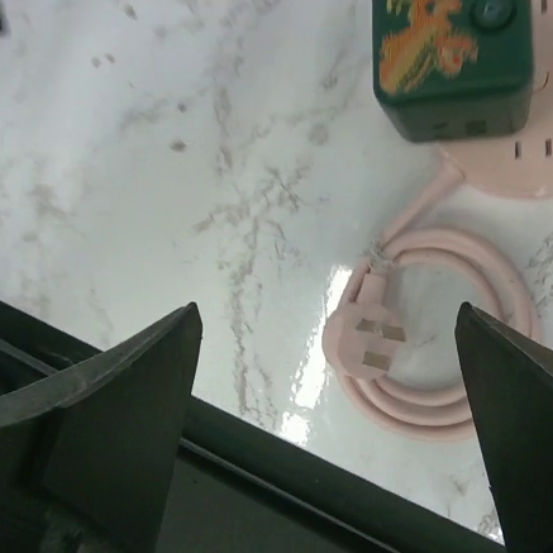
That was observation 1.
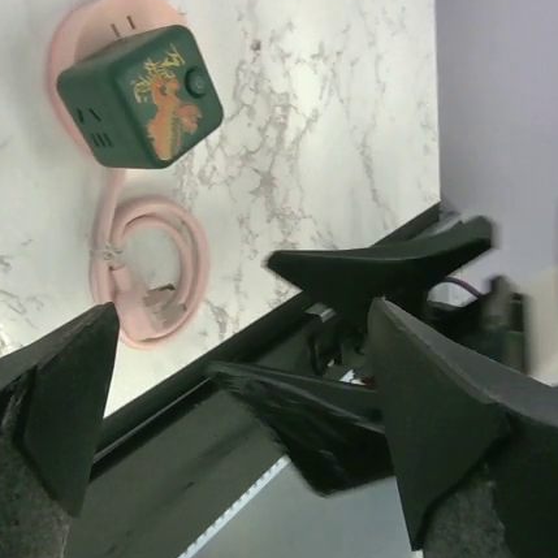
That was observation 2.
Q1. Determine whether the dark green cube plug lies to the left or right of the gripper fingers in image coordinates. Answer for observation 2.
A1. left

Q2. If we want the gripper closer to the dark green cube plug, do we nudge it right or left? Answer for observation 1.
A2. right

